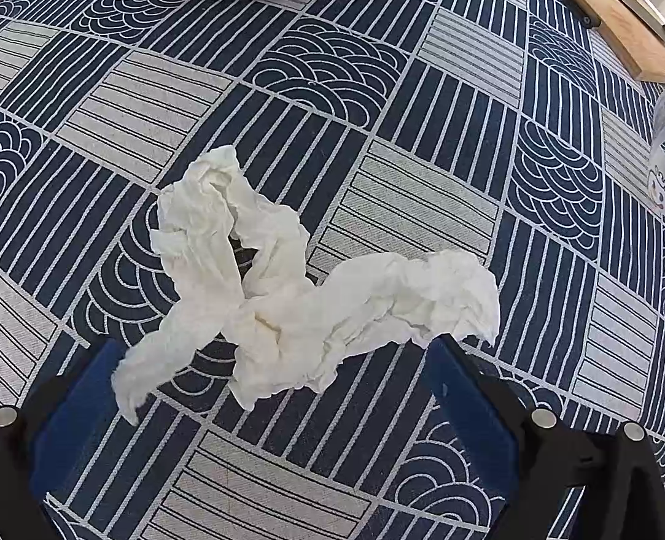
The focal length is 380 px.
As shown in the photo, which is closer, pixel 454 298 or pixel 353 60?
pixel 454 298

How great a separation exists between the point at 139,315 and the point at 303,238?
0.073 m

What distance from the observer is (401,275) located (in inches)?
4.72

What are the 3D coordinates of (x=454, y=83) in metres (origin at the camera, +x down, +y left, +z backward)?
(-0.107, -0.076, -0.197)

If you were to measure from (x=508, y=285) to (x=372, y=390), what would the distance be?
3.17 inches

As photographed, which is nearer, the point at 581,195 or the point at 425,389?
the point at 425,389

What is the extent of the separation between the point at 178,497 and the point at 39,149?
0.183 metres

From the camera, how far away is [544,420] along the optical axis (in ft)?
0.245

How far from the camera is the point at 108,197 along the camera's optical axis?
14.7cm

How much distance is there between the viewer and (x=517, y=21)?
236mm

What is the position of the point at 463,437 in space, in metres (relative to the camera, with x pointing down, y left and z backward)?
(0.045, -0.036, -0.090)

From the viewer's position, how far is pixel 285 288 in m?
0.118

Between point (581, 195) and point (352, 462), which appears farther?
point (581, 195)

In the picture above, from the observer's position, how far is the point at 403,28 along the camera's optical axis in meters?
0.206

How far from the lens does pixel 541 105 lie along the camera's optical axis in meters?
0.207

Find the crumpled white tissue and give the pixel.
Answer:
[292,287]

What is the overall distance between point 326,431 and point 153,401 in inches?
2.69

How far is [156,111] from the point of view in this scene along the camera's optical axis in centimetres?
16.3
